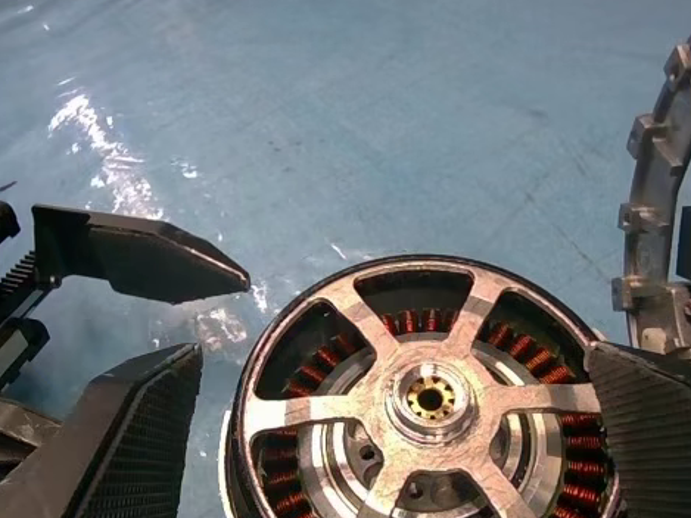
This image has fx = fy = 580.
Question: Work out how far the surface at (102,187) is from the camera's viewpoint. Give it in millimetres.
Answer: 277

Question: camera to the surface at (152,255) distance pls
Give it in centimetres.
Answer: 17

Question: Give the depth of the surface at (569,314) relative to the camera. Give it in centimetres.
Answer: 13

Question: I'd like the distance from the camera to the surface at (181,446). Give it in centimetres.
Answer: 9

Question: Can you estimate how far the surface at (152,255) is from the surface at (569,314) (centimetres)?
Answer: 12

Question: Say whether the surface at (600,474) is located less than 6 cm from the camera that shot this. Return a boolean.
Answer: False

